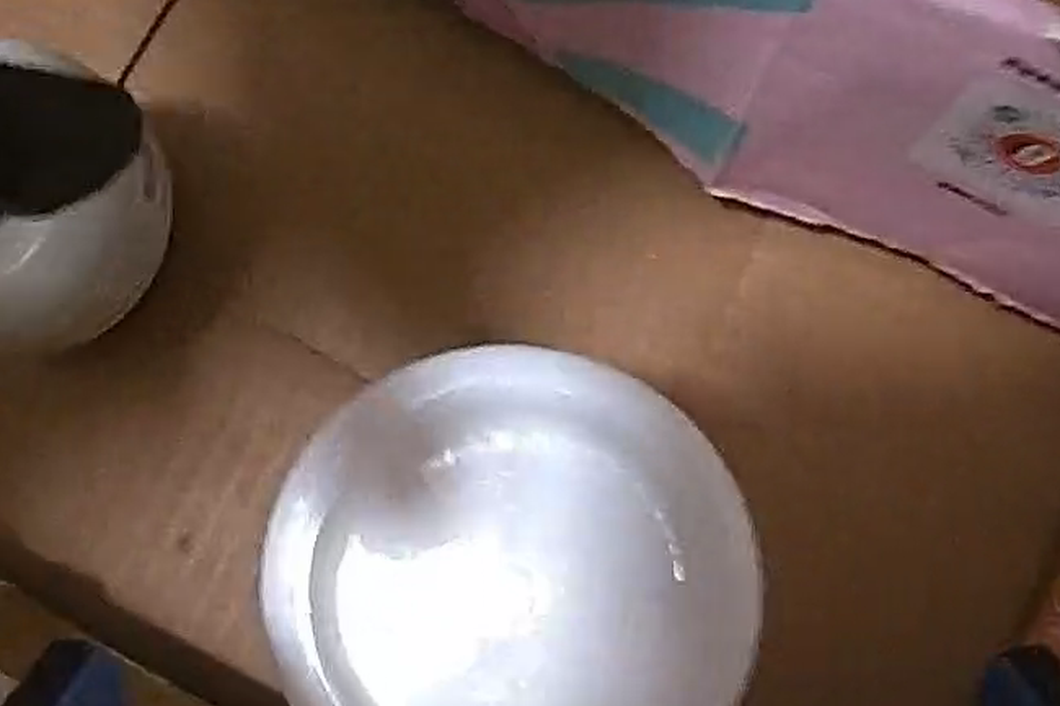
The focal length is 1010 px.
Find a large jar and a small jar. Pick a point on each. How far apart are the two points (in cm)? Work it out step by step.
Large jar: pixel (517, 592), depth ≈ 12.7 cm
Small jar: pixel (53, 277), depth ≈ 14.4 cm
Gap in the image plane ≈ 8.6 cm
Depth gap = 14.4 - 12.7 = 1.7 cm
Straight-line distance = sqrt(gap in the image plane^2 + depth gap^2) = sqrt(8.6^2 + 1.7^2) = 8.8 cm
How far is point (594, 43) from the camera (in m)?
0.161
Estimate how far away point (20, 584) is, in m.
0.177
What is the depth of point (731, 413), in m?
0.178
